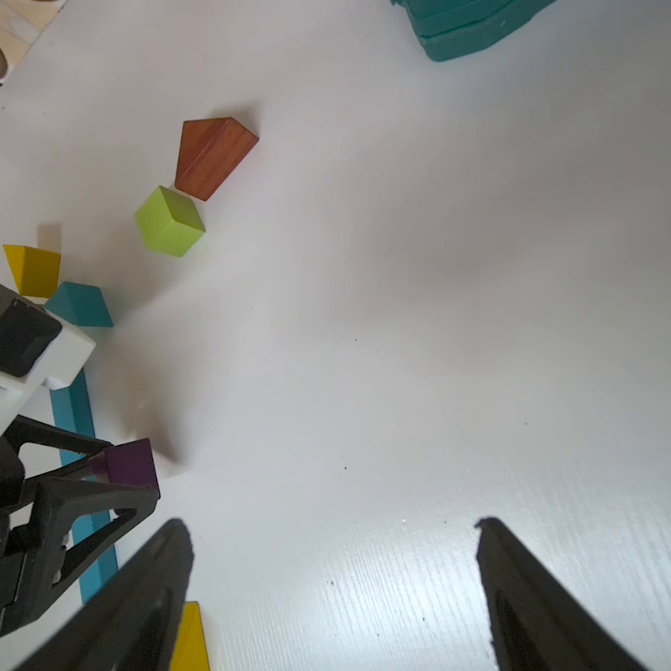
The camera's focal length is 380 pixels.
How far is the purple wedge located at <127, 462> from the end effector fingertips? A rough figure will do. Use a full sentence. The gap from the gripper tips to the purple wedge located at <127, 462> is around 21 centimetres.
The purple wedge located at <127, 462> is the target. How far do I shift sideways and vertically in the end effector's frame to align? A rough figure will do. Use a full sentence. To center the purple wedge located at <127, 462> on the tool axis, the gripper moves 14 centimetres left and 10 centimetres down.
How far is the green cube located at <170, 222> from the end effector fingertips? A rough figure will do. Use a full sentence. The gap from the gripper tips to the green cube located at <170, 222> is around 23 centimetres.
